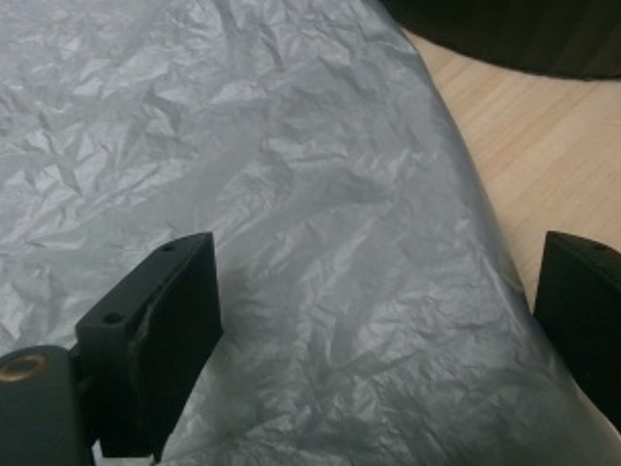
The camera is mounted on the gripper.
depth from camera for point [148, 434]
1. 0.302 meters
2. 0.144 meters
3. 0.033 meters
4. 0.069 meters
4
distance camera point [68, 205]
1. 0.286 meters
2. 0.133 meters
2
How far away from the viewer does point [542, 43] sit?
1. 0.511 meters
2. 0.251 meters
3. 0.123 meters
3
